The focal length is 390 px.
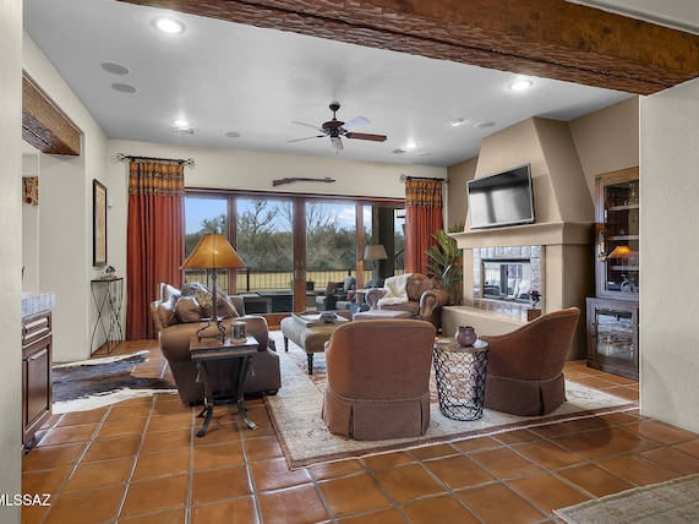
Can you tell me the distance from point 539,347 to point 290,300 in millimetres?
4684

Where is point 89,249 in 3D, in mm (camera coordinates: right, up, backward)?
(-3144, 156, -4625)

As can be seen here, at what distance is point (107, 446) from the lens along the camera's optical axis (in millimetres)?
2408

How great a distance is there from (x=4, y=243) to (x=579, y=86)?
190 inches

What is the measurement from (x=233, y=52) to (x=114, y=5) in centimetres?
90

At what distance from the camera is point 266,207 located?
6.63 metres

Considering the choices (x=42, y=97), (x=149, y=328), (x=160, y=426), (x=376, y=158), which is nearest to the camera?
(x=160, y=426)

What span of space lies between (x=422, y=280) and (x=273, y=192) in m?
2.84

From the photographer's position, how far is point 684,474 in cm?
215

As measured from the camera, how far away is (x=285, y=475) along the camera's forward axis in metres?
2.09

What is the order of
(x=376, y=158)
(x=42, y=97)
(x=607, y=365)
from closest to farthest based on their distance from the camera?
(x=42, y=97), (x=607, y=365), (x=376, y=158)

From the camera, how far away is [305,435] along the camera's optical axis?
2552mm

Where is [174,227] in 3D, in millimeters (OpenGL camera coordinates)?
(-2658, 529, -5839)

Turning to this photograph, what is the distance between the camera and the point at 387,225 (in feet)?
24.5

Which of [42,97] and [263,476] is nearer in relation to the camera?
[263,476]

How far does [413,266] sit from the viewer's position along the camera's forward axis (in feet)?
23.8

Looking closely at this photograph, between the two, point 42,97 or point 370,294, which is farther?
point 370,294

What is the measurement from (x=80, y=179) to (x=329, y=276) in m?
4.01

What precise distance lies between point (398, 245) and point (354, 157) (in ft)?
6.14

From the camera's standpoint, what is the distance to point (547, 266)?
4.84 metres

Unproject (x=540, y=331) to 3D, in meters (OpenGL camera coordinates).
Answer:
(1.31, -0.48, -2.74)

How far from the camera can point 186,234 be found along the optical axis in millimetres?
6154

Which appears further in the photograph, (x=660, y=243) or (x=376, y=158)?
(x=376, y=158)
